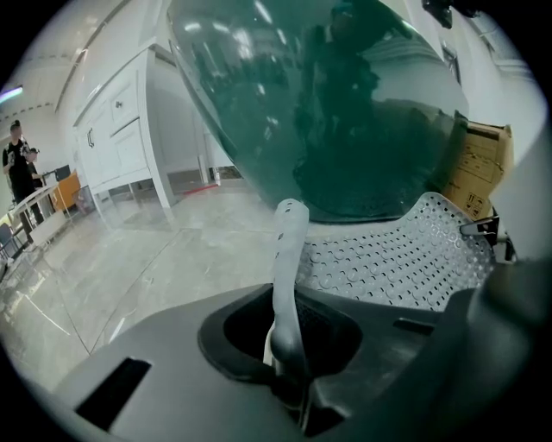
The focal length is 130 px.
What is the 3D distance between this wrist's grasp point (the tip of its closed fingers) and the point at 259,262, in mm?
158

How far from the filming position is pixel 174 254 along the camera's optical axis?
10.73 inches

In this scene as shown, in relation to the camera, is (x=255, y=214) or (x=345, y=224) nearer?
(x=345, y=224)

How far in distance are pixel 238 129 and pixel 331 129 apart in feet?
0.684

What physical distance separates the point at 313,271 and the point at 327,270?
0.027 metres

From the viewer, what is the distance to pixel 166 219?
419 millimetres

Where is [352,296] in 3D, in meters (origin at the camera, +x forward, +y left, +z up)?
(0.178, -0.123, -0.123)

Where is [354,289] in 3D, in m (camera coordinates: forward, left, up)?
(0.187, -0.133, -0.117)

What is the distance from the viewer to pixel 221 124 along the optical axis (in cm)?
27.4

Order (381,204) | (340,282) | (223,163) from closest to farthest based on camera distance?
(340,282) → (381,204) → (223,163)

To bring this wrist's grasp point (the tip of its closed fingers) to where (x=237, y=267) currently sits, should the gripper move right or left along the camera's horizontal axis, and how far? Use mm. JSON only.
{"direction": "left", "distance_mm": 86}

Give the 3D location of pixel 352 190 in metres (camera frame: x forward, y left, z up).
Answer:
(0.295, -0.189, 0.076)

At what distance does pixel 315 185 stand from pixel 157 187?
656 mm

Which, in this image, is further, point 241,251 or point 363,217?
point 363,217

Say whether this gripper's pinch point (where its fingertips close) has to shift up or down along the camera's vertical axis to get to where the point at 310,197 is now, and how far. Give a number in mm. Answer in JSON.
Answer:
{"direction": "up", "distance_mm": 114}

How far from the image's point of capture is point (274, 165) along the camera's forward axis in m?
0.303

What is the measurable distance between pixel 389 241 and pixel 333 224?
0.162m

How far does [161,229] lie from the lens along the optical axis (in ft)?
1.198

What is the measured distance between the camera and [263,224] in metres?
0.373

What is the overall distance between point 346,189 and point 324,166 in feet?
0.272

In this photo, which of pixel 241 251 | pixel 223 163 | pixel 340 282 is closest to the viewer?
pixel 340 282

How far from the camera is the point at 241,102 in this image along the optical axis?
0.720 ft

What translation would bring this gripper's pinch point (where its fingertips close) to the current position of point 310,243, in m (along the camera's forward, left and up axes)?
(0.180, -0.069, 0.003)

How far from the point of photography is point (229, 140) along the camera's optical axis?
0.300 meters

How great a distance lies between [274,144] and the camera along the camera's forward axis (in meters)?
0.267

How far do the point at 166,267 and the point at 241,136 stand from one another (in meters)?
0.355

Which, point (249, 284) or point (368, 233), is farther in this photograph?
point (368, 233)
